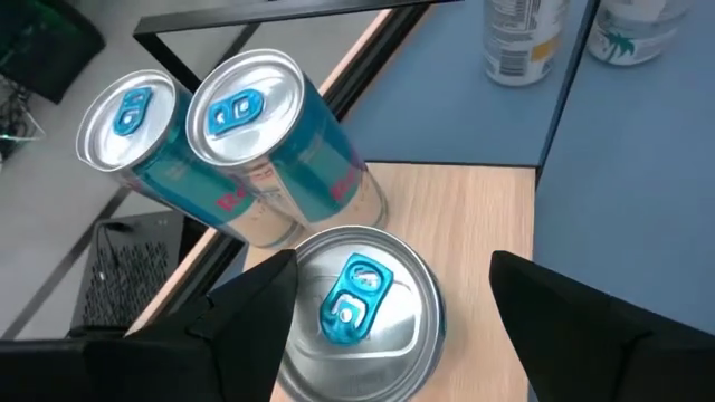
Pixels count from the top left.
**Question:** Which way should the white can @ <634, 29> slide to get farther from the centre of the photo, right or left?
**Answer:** right

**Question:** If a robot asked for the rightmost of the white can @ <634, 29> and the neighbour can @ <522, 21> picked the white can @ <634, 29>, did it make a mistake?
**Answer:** no

